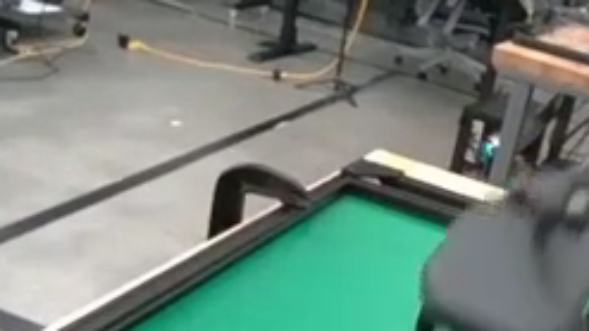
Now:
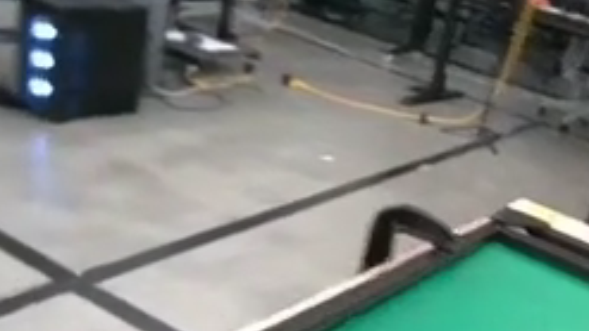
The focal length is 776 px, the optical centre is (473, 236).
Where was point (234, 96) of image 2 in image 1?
[65, 62]
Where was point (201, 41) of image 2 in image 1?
[19, 3]
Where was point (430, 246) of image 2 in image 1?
[280, 204]
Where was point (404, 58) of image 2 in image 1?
[250, 12]
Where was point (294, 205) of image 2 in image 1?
[143, 175]
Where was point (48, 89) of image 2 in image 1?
out of view
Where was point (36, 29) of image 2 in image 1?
out of view
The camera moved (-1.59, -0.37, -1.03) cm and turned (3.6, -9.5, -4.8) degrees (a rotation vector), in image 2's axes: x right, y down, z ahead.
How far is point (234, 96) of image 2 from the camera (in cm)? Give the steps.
Same point in image 1: (65, 62)
Lens distortion: small
Corrected for the turn = (65, 62) rotated by (-3.6, 9.5, 4.8) degrees = (234, 97)
Parallax in y = 97 - 96 = 1 px, too small to triangulate
Depth by eye ≈ 397.4 cm
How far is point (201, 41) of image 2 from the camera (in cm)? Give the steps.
Same point in image 1: (19, 3)
Lens distortion: small
Corrected for the turn = (19, 3) rotated by (-3.6, 9.5, 4.8) degrees = (200, 42)
Parallax in x = 200 - 201 = -1 px, too small to triangulate
Depth by eye ≈ 406.9 cm
